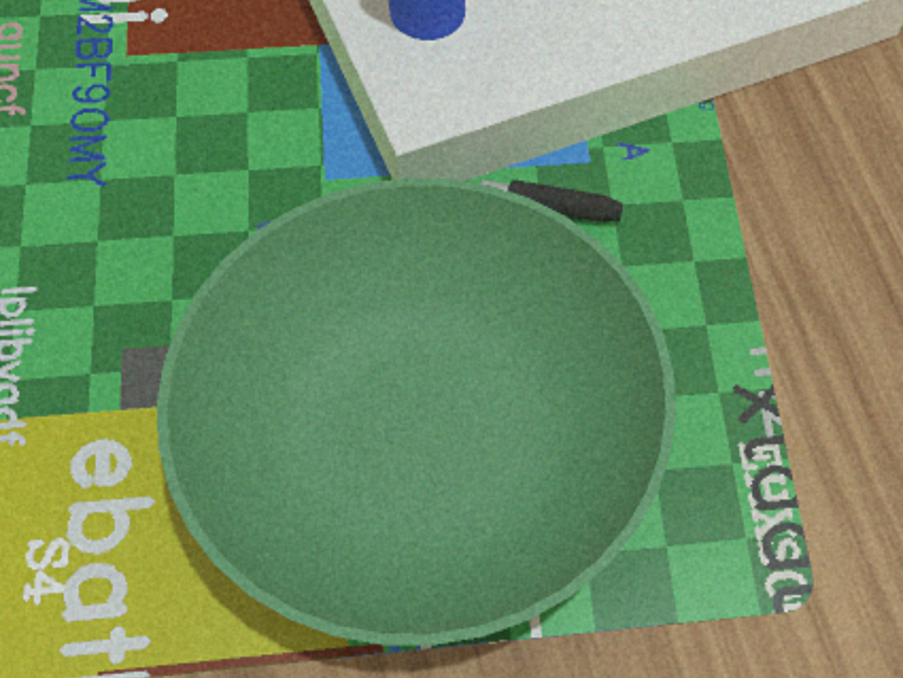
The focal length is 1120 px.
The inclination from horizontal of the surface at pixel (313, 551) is 38 deg.
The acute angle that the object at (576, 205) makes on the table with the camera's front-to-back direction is 74 deg.
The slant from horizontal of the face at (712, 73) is 90 deg.
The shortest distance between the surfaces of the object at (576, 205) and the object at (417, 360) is 0.031 m.
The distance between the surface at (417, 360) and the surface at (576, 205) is 0.080 m.
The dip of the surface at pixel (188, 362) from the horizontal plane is 65 deg.
